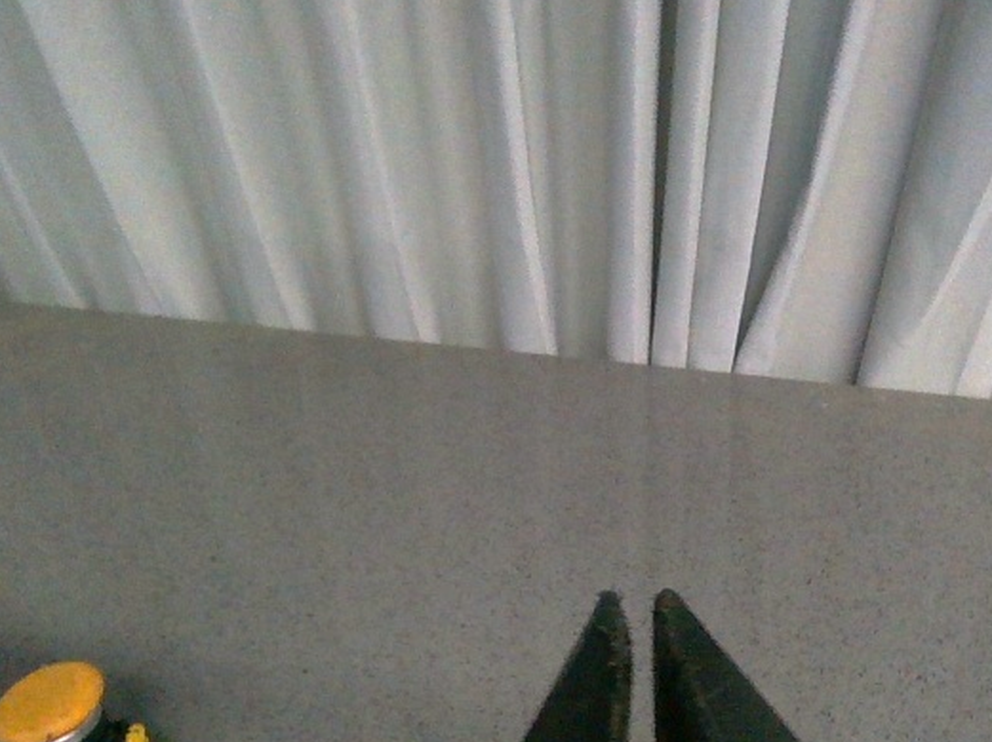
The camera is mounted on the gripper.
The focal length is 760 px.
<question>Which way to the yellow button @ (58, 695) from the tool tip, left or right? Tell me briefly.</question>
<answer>Hmm, left.</answer>
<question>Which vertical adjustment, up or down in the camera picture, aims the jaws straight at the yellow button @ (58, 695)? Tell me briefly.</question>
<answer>Down.</answer>
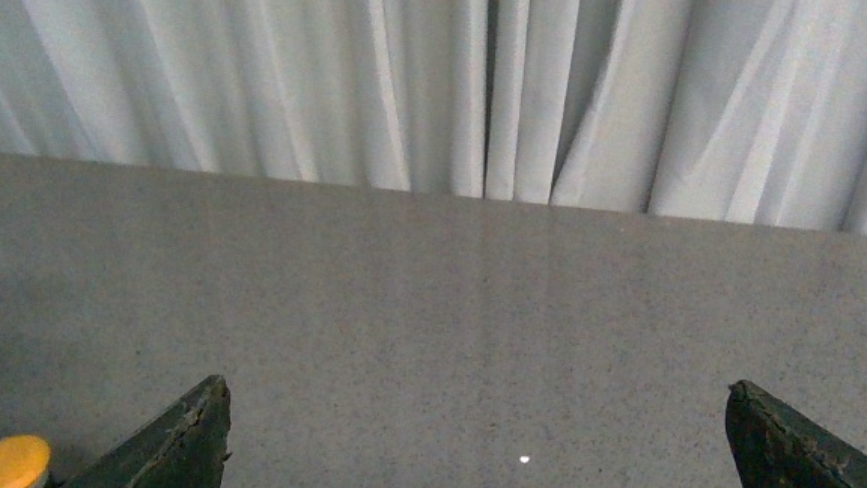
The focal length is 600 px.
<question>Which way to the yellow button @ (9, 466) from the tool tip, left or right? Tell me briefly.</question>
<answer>Hmm, left.</answer>
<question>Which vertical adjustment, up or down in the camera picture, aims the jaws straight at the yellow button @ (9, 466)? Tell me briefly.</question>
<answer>Down.</answer>
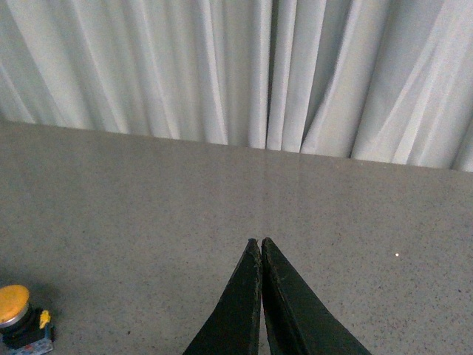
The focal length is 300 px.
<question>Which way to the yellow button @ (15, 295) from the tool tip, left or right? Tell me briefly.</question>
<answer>Hmm, left.</answer>
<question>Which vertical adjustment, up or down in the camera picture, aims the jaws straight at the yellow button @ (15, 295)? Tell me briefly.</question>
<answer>Down.</answer>
